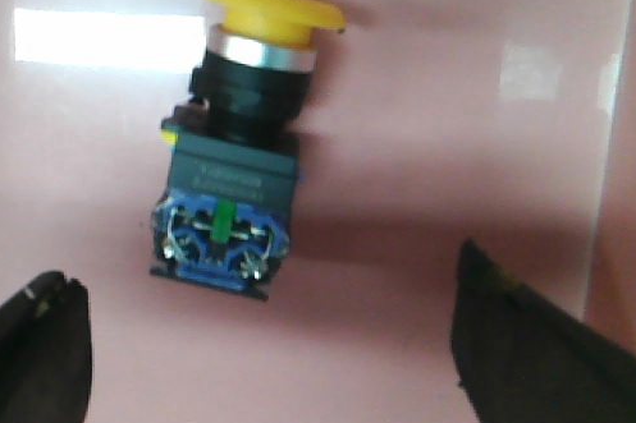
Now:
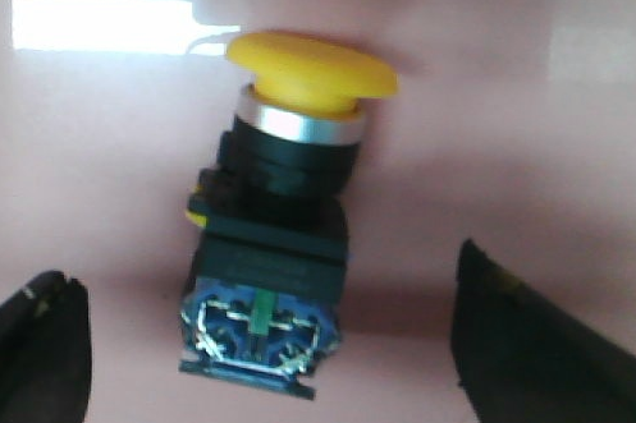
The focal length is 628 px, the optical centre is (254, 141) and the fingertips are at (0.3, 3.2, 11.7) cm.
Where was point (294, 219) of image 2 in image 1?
[253, 139]
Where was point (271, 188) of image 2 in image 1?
[233, 108]
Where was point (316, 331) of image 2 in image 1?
[270, 239]
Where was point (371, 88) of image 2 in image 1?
[323, 20]
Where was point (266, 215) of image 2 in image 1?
[229, 135]
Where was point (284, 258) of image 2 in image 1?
[243, 171]
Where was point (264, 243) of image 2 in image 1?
[225, 159]
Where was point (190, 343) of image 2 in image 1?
[160, 252]
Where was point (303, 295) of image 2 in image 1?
[259, 205]
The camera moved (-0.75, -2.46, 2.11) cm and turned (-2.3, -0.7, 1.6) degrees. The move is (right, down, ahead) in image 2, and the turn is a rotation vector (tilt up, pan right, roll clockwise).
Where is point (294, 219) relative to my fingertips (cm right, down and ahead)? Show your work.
Same point in image 1: (253, 139)
Lens distortion: small
Without the rotation = (253, 139) rotated by (2.3, 0.7, -1.6) degrees = (260, 114)
Shift in y = 114 - 219 = -105 px
Pixels from centre = 114 - 141 = -27 px
Depth = (focal length * move down - pixels from centre * move ahead) / shift = (628 * (-2.46) - (-27) * 2.11) / (-105) = (-1544.88 - (-56.97)) / (-105) = -1487.91 / (-105) = 14.2 cm
Right of the camera = (x - centre x) * depth / focal length = (294 - 254) * 14.2 / 628 = 0.9 cm
Down from the camera = (y - centre y) * depth / focal length = (219 - 141) * 14.2 / 628 = 1.8 cm
From the fingertips = (right, down, depth) - fingertips = (0.9, 1.8, 14.2) - (0.3, 3.2, 11.7) = (0.6, -1.4, 2.5) cm
Would closing now pinch that exact spot? no
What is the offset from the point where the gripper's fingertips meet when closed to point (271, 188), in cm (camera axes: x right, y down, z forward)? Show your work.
Same point in image 1: (233, 108)
Lens distortion: small
Without the rotation = (233, 108) rotated by (2.3, 0.7, -1.6) degrees = (239, 83)
Shift in y = 83 - 188 = -105 px
Pixels from centre = 83 - 141 = -58 px
Depth = (focal length * move down - pixels from centre * move ahead) / shift = (628 * (-2.46) - (-58) * 2.11) / (-105) = (-1544.88 - (-122.38)) / (-105) = -1422.5 / (-105) = 13.5 cm
Right of the camera = (x - centre x) * depth / focal length = (271 - 254) * 13.5 / 628 = 0.4 cm
Down from the camera = (y - centre y) * depth / focal length = (188 - 141) * 13.5 / 628 = 1.0 cm
From the fingertips = (right, down, depth) - fingertips = (0.4, 1.0, 13.5) - (0.3, 3.2, 11.7) = (0.1, -2.2, 1.8) cm
Would closing now pinch that exact spot? no
